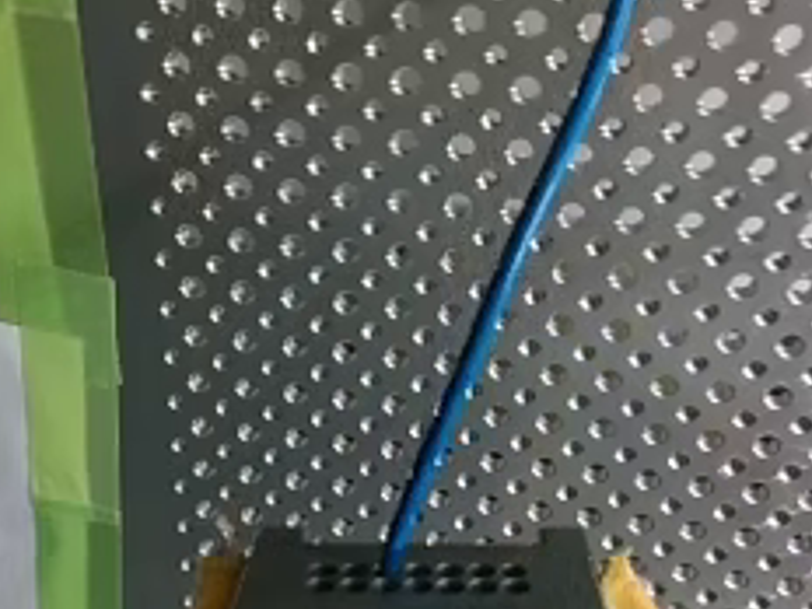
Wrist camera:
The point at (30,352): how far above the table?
0.0 cm.
